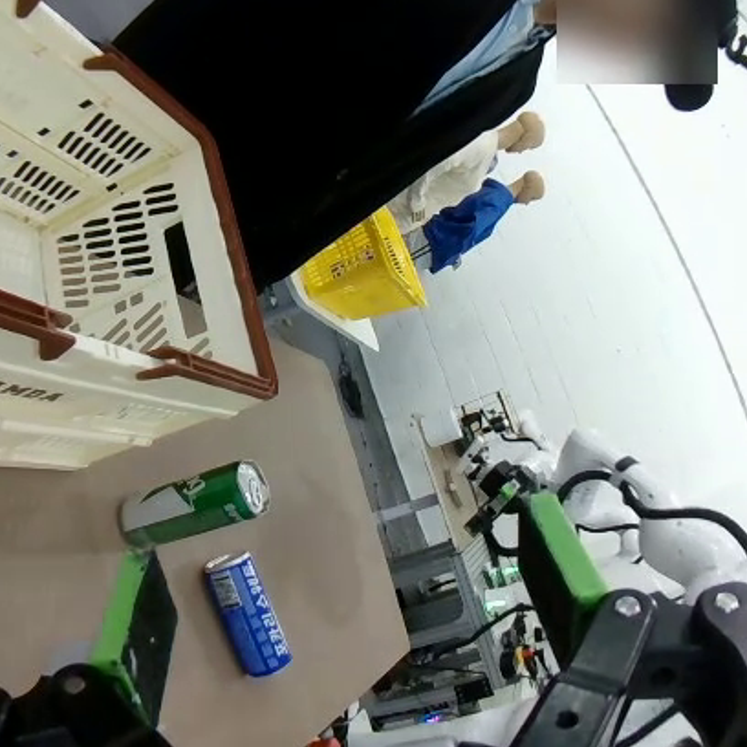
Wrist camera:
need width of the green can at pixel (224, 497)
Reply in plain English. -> The true width of the green can at pixel (224, 497) is 0.047 m.
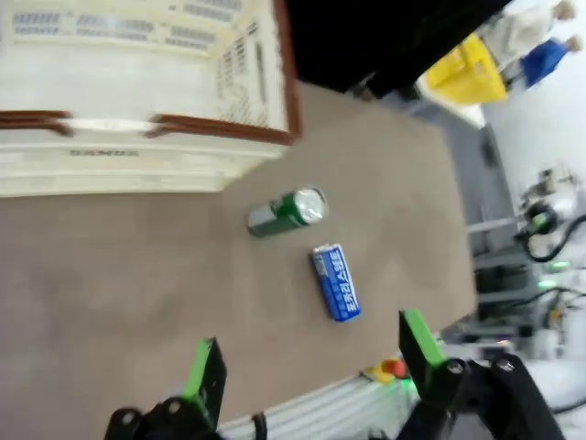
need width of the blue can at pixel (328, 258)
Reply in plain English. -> The true width of the blue can at pixel (328, 258) is 0.053 m.
